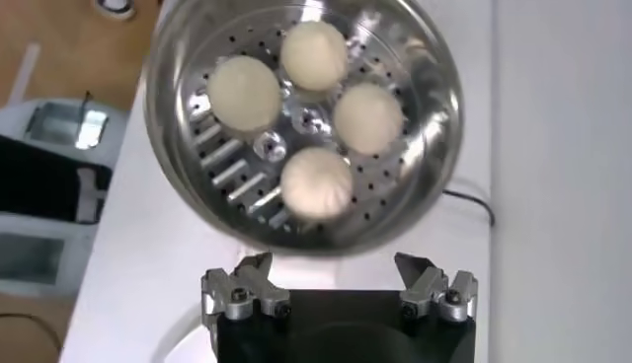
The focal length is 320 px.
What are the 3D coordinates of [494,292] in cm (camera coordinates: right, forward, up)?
(28.0, 51.4, -17.6)

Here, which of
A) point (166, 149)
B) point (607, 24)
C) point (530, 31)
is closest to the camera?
point (166, 149)

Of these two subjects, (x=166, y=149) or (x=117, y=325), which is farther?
(x=117, y=325)

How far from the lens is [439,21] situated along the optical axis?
1.990ft

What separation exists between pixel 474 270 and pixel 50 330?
4.128ft

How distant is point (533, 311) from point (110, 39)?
1.60 meters

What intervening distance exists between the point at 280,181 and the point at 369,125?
0.11 metres

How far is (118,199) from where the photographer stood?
1.489 ft

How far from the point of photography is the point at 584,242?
0.43 m

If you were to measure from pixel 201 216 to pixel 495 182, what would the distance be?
1.618ft

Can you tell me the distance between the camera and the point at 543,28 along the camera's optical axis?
527 millimetres

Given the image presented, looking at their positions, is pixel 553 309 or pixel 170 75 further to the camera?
pixel 553 309

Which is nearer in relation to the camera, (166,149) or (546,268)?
(166,149)

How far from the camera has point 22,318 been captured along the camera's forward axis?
40.44 inches

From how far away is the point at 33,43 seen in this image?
4.014 feet

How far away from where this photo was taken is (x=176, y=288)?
0.44m

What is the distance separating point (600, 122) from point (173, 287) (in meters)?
0.64

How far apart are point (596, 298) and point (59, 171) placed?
111.6 centimetres

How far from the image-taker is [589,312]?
0.41 meters

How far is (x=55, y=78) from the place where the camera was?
1.21 m

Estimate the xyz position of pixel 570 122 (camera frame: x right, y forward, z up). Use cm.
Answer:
(37.3, 47.7, 9.0)

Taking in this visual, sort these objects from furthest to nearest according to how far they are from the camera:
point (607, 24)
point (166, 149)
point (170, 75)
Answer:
point (607, 24), point (170, 75), point (166, 149)

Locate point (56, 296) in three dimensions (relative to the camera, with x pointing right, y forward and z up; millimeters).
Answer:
(-713, 869, -308)
